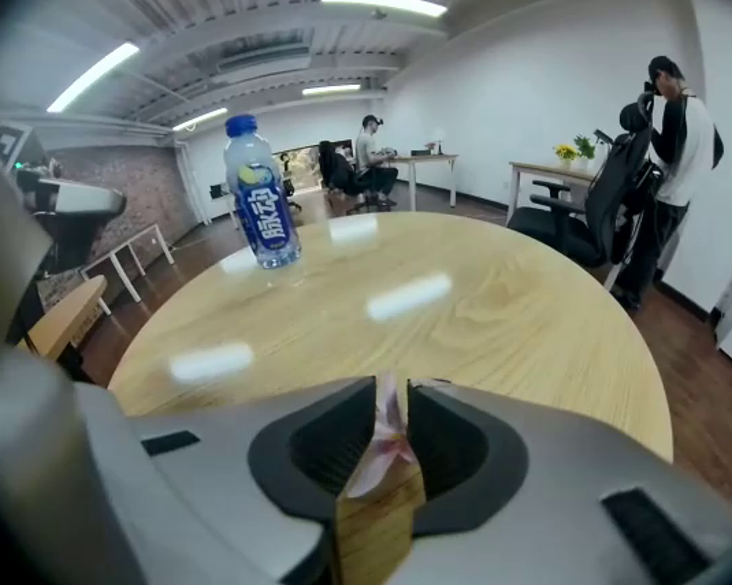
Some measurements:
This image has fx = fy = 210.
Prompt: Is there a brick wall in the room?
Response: Yes, on the left.

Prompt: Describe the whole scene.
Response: A gripper reaches over a rounded wooden table in a large room with white walls, a brick wall and long ceiling lights. A drink with a blue cap stands on the table. In the background, one person sits near a desk and another stands by a black office chair on the right.

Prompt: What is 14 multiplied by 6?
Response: 14 multiplied by 6 is 84.

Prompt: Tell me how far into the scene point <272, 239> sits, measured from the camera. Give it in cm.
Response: Around 29.3 cm.

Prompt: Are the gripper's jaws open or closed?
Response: Nearly closed, with a small gap.

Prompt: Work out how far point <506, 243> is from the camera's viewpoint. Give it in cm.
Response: Around 27.3 cm.

